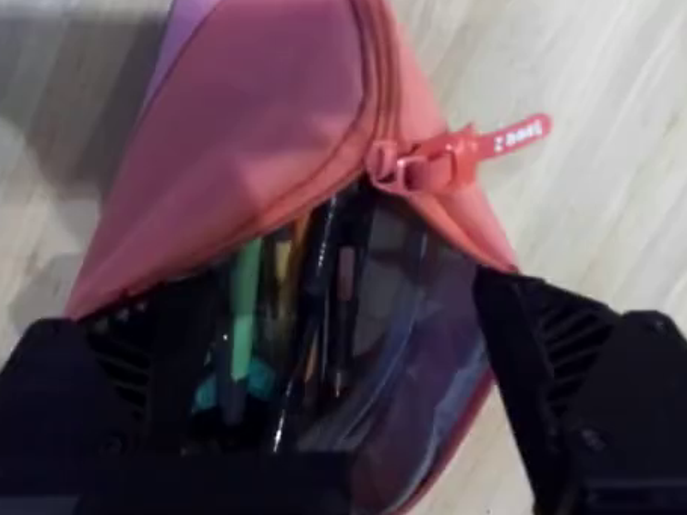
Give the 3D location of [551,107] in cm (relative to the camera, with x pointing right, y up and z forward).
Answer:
(10.4, 7.5, 27.5)

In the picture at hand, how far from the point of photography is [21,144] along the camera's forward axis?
7.82 inches

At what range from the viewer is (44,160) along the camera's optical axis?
0.666 ft

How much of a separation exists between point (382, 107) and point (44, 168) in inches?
5.00

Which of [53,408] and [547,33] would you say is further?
[547,33]

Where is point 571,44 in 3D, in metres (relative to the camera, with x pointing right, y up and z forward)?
(0.110, 0.103, 0.266)

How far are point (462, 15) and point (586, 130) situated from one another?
0.096 meters

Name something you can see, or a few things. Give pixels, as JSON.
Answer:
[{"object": "pens", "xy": [245, 319]}]

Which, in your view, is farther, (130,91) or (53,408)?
(130,91)

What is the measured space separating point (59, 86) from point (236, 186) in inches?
3.03

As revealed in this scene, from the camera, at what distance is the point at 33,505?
9.8cm

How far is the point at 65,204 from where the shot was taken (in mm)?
211

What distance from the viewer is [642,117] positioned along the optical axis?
29.7 centimetres

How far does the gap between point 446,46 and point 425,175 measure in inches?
3.89

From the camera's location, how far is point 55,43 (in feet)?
0.627

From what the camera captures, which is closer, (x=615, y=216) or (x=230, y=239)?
(x=230, y=239)

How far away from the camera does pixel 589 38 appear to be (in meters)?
0.268

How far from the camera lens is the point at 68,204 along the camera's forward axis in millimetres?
211
